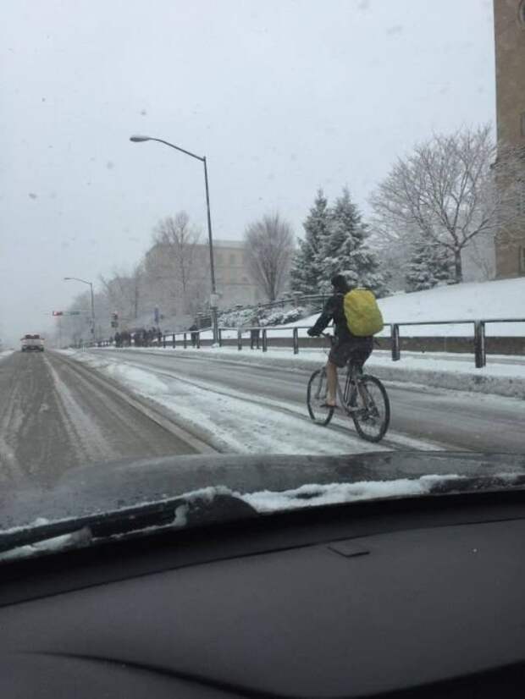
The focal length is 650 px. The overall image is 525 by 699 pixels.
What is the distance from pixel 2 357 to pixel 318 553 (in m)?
42.4

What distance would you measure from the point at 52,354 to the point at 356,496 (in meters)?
47.4

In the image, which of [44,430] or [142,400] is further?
[142,400]

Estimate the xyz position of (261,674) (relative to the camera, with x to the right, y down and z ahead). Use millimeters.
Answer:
(-3, 704, 1414)

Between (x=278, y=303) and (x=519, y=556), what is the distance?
40.1 meters

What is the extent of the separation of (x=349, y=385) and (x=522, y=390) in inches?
176

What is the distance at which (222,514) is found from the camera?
2.13 metres

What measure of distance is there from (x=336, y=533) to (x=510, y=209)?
37.3 m

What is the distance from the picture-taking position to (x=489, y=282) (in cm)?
3325

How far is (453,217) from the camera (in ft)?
124

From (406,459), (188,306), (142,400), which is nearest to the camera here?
(406,459)

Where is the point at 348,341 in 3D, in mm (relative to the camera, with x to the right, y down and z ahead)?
(963, -90, 7328)

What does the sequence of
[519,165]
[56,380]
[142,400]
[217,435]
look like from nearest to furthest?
[217,435] < [142,400] < [56,380] < [519,165]

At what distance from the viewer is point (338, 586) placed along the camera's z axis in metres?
1.81

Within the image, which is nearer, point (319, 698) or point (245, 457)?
point (319, 698)

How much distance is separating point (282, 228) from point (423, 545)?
59.4 meters

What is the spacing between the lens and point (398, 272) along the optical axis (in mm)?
51125

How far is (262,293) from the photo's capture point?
68.4 metres

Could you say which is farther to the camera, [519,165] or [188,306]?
[188,306]

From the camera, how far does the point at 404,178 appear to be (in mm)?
39000

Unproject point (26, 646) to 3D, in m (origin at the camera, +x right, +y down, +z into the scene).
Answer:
(-0.56, 0.71, 1.56)

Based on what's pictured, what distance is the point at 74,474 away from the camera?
317 centimetres

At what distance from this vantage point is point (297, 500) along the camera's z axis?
2273 millimetres
